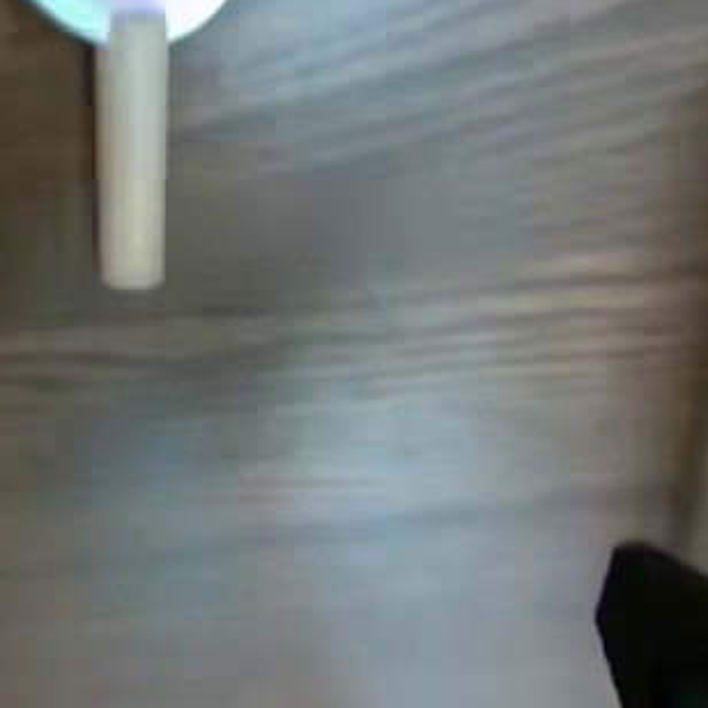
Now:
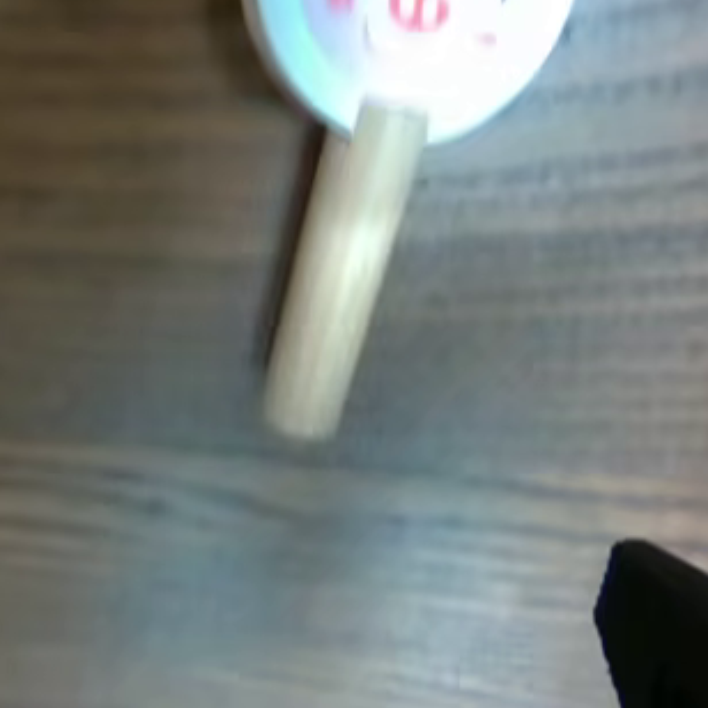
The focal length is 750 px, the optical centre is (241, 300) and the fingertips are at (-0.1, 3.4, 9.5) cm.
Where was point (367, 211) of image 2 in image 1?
[138, 102]
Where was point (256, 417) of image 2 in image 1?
[98, 282]
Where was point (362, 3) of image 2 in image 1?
out of view
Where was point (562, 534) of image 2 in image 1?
[367, 337]
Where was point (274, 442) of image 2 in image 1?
[121, 302]
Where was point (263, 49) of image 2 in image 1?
out of view
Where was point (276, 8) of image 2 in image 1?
out of view
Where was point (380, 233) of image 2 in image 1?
[153, 118]
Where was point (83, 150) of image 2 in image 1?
out of view
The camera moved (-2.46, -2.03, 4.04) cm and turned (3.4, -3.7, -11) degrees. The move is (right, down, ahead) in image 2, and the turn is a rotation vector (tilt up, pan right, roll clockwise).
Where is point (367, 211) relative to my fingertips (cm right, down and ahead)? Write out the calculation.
In image 1: (138, 102)
Lens distortion: small
With the camera's turn undone = (138, 102) rotated by (-3.4, 3.7, 11) degrees = (222, 139)
Disparity in x = 222 - 367 = -145 px
Pixels from centre = 222 - 241 = -19 px
Depth = (focal length * move right - pixels from centre * move ahead) / disparity = (750 * (-2.46) - (-19) * 4.04) / (-145) = (-1845 - (-76.76)) / (-145) = -1768.24 / (-145) = 12.2 cm
Right of the camera = (x - centre x) * depth / focal length = (367 - 241) * 12.2 / 750 = 2.0 cm
Down from the camera = (y - centre y) * depth / focal length = (211 - 300) * 12.2 / 750 = -1.4 cm
From the fingertips = (right, down, depth) - fingertips = (2.0, -1.4, 12.2) - (-0.1, 3.4, 9.5) = (2.1, -4.8, 2.7) cm
Between the fingers? no
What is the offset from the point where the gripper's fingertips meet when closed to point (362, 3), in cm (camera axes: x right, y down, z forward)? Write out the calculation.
In image 1: out of view, so can't triangulate
Estimated depth: about 10.8 cm
Right of the camera = (x - centre x) * depth / focal length = (362 - 241) * 10.8 / 750 = 1.7 cm
Down from the camera = (y - centre y) * depth / focal length = (3 - 300) * 10.8 / 750 = -4.3 cm
From the fingertips = (right, down, depth) - fingertips = (1.7, -4.3, 10.8) - (-0.1, 3.4, 9.5) = (1.8, -7.7, 1.3) cm
Between the fingers? no
